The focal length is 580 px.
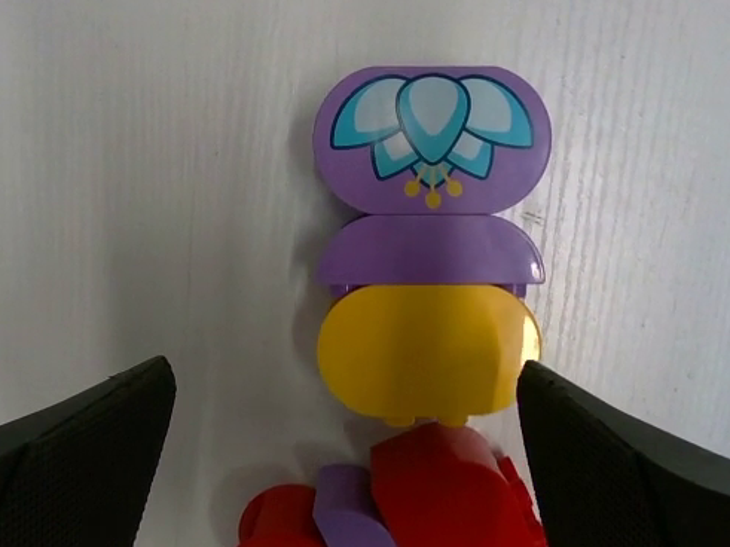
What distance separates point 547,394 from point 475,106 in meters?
0.077

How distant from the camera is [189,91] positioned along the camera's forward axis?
0.185m

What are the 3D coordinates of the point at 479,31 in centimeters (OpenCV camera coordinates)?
(3.5, -7.4, 18.3)

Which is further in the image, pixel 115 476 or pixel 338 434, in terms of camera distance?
pixel 338 434

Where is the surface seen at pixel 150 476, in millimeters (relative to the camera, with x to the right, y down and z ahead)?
(-51, 48, 135)

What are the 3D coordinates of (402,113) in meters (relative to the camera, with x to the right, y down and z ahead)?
(0.010, -0.041, 0.155)

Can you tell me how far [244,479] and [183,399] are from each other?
0.036 metres

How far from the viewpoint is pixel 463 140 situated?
15.6 cm

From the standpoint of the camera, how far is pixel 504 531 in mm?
169

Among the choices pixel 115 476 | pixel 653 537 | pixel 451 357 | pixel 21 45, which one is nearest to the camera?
pixel 653 537

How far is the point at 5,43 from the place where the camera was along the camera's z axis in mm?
183

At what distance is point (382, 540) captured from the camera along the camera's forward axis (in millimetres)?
170

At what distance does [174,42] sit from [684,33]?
158mm

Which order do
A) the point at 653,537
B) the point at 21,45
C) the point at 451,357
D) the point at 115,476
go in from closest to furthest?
the point at 653,537 < the point at 115,476 < the point at 451,357 < the point at 21,45

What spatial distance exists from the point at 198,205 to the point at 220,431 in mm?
77

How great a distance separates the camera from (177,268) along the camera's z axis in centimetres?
19.1

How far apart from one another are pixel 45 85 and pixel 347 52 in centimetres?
9.5

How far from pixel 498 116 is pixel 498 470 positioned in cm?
10.4

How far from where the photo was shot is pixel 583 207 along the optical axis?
0.621 feet

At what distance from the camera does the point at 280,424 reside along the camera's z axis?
19.8 cm

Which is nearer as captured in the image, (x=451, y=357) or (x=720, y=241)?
(x=451, y=357)

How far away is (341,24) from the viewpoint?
7.18 inches

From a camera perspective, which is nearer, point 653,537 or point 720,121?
point 653,537
